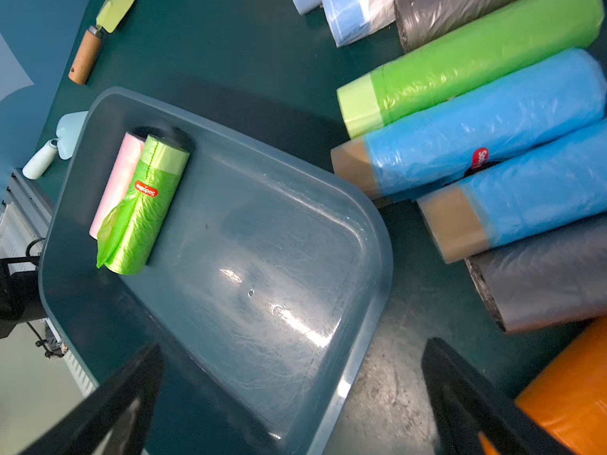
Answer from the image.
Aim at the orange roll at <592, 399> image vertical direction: down
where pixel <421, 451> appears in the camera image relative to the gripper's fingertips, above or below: below
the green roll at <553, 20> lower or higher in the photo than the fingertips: higher
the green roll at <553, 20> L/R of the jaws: right
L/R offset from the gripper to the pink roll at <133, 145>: 17.8 cm to the left
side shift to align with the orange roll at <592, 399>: 15.2 cm to the right
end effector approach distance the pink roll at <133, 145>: 24.6 cm
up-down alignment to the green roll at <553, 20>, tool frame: 11.2 cm up
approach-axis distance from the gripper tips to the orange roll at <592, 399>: 2.0 cm
